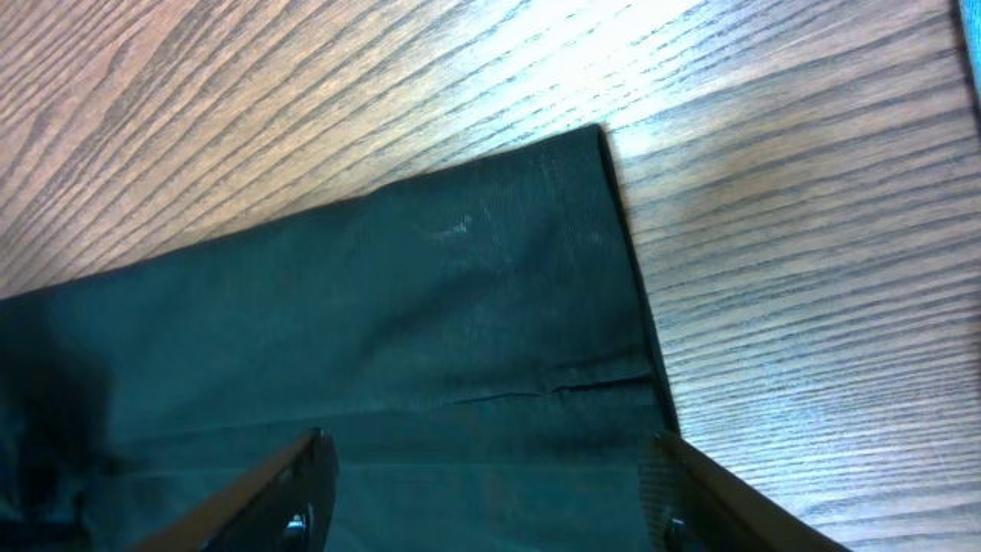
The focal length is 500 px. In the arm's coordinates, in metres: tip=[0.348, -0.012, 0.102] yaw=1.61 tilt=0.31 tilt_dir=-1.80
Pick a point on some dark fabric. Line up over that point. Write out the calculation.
Dark fabric: at (417, 319)
Spot straight below the gripper: (570, 273)
Gap right in the image ≈ -0.066 m
Gap up in the image ≈ -0.029 m
Image right, in the arm's axes = (cos(yaw), sin(yaw)) = (cos(1.61), sin(1.61)) = (-0.039, 0.999)
Image up, in the arm's axes = (-sin(yaw), cos(yaw)) = (-0.999, -0.039)
Move = gap right * image right + gap up * image up = -0.066 * (-0.039, 0.999) + (-0.029) * (-0.999, -0.039) = (0.032, -0.065) m
Goal = tip + move = (0.348, -0.012) + (0.032, -0.065) = (0.380, -0.077) m
Distance to move = sqrt(0.032^2 + (-0.065)^2) = 0.072 m
Lined up before moving (within 0.02 m)? 0.072 >= 0.02, so no
